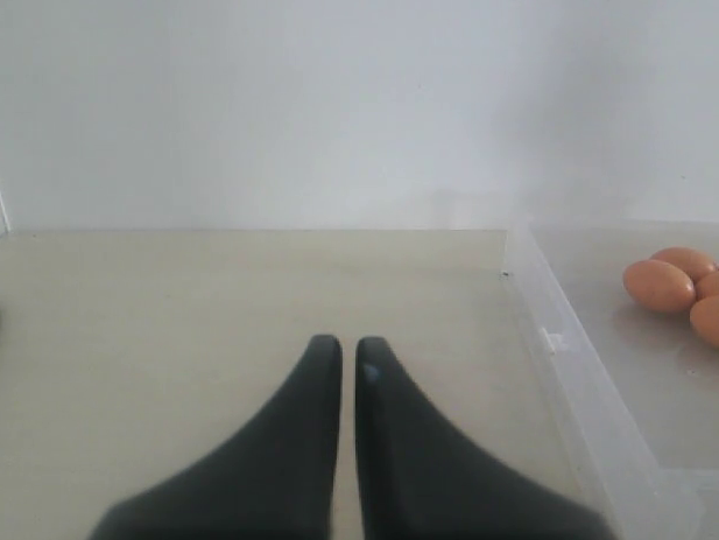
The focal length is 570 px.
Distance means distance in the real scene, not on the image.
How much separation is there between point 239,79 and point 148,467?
292mm

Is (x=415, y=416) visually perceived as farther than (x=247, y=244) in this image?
No

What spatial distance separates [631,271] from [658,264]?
22mm

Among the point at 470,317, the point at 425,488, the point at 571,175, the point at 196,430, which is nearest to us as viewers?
the point at 425,488

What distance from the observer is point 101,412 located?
0.305m

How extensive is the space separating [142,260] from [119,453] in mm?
213

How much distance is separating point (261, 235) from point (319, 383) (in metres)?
0.416

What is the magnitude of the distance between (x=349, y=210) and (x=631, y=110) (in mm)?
238

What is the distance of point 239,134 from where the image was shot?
463 millimetres

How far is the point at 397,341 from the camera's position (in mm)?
355

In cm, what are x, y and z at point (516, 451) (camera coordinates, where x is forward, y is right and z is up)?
(27.7, 7.4, -8.6)

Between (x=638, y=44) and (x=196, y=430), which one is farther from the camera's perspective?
(x=638, y=44)

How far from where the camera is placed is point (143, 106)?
0.454 metres

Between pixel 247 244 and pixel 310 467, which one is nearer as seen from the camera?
pixel 310 467

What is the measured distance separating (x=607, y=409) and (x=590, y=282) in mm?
183

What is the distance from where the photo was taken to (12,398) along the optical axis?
317 mm

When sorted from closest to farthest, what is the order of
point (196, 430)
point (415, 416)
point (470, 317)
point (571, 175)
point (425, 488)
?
point (425, 488)
point (415, 416)
point (196, 430)
point (470, 317)
point (571, 175)

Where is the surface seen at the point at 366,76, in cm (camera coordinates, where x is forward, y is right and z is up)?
(43.7, 0.5, 14.9)

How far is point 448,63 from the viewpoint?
16.98 inches

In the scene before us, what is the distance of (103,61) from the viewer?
17.22 inches

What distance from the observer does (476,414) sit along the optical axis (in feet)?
0.979

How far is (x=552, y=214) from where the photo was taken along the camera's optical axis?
1.618 ft

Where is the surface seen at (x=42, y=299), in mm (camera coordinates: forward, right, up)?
(411, -225, -20)
